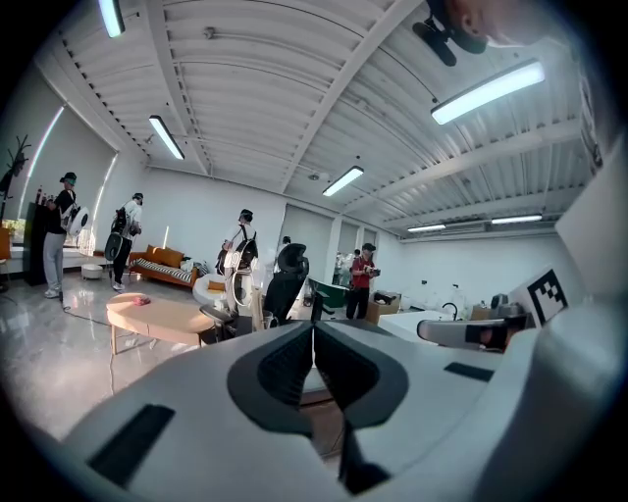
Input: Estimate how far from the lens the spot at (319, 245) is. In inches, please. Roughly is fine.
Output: Its depth is about 171 inches.
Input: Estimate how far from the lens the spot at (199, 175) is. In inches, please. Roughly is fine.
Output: Its depth is about 115 inches.
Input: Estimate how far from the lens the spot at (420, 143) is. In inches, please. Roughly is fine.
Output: Its depth is about 60 inches.
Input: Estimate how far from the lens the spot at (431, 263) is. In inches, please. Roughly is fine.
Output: Its depth is about 171 inches.
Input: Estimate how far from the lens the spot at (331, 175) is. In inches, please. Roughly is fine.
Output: Its depth is about 110 inches.
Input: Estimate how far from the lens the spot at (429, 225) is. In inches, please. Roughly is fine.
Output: Its depth is about 143 inches.
